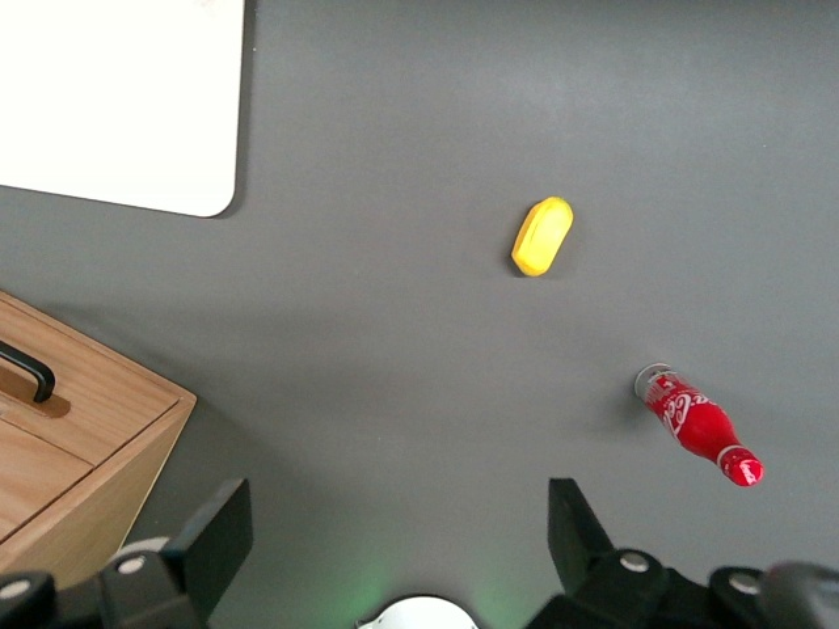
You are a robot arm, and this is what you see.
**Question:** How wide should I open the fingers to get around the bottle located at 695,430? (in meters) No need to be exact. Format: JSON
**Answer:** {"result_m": 0.05}

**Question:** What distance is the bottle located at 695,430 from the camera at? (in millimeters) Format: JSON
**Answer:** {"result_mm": 463}

